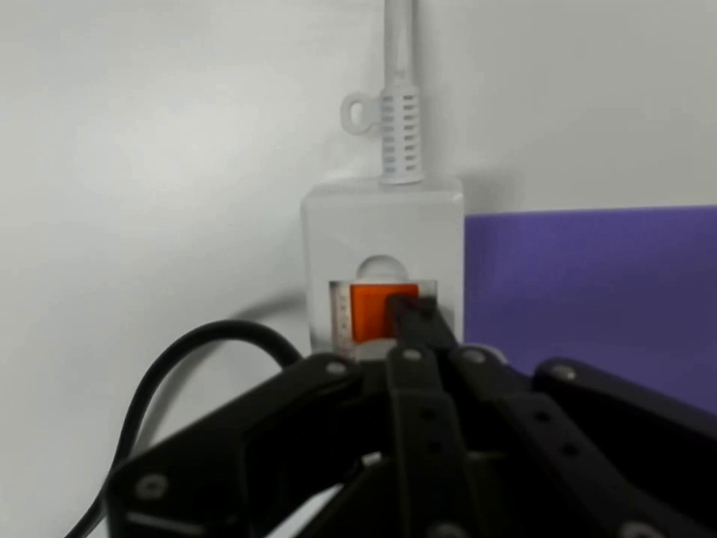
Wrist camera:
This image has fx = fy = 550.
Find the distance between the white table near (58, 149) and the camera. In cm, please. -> It's 21.0 cm away.
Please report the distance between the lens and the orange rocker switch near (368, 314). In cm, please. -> Estimated at 17.1 cm.
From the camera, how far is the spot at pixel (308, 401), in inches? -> Somewhere near 4.2 in.
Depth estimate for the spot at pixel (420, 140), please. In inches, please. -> I'd estimate 7.6 in.
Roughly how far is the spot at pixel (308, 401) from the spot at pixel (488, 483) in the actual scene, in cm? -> Around 3.6 cm.
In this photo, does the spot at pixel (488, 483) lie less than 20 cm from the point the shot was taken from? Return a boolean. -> true
